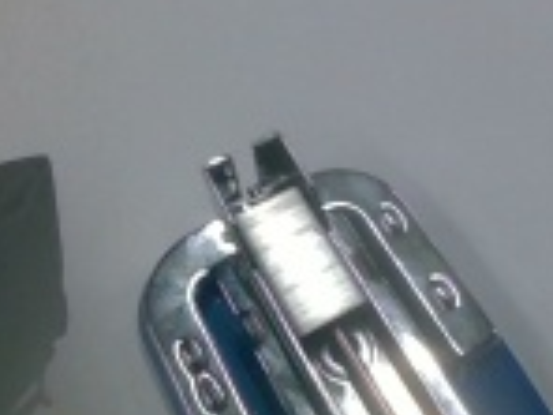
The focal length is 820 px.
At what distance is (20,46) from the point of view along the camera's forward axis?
8.20 inches

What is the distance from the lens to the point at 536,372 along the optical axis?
153mm

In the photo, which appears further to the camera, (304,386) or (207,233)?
(207,233)

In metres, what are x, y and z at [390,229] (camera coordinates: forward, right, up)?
(0.151, 0.021, -0.004)

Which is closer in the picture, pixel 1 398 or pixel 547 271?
pixel 1 398

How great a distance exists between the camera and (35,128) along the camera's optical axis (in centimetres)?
19.4

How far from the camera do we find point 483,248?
166 millimetres

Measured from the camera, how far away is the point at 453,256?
0.166 metres

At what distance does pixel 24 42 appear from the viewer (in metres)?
0.209

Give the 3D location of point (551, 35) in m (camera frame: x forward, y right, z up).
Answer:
(0.191, 0.067, 0.042)

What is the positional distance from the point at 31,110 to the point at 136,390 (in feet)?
0.248

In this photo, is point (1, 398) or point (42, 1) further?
point (42, 1)

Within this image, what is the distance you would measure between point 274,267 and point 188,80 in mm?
79

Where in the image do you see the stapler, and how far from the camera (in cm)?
[364,379], 12.5 cm

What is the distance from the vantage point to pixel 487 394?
136 mm

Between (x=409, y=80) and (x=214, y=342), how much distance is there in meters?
0.081

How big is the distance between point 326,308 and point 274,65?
0.086 m

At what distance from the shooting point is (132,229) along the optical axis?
0.178 meters
